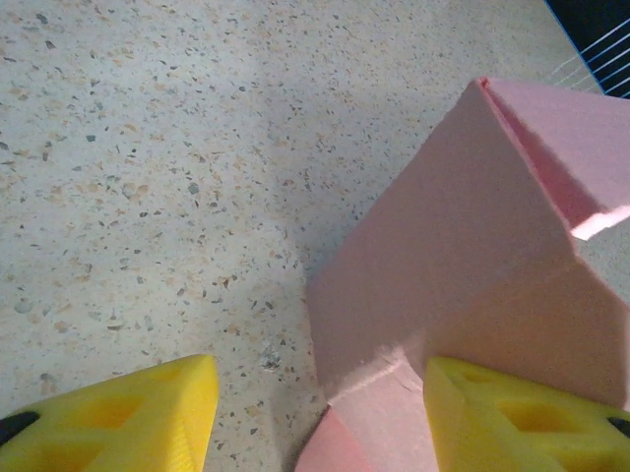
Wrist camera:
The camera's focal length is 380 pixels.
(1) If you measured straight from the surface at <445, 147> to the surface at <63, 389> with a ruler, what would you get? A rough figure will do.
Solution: 121mm
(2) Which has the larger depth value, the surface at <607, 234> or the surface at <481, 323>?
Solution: the surface at <607, 234>
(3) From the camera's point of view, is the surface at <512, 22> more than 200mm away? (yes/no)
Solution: yes
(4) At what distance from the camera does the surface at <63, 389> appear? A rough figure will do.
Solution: 106mm
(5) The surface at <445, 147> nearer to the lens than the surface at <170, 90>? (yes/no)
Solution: yes
